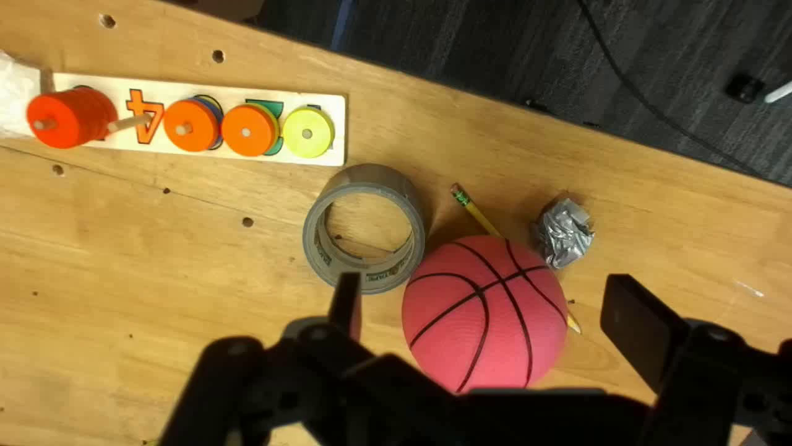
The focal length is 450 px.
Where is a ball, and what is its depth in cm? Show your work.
Location: (486, 315)
Opposite edges: (402, 320), (567, 306)
Size in pixels = √((567 − 402)² + (320 − 306)²) = 166 px
Real size ≈ 11.2 cm
Depth = focal length × real size ÷ size in pixels = 450 × 11.2 ÷ 166 = 30.4 cm
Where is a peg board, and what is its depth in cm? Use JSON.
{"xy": [216, 118], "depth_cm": 32.3}
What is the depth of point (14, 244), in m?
0.403
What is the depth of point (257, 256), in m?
0.396
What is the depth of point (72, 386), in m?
0.468
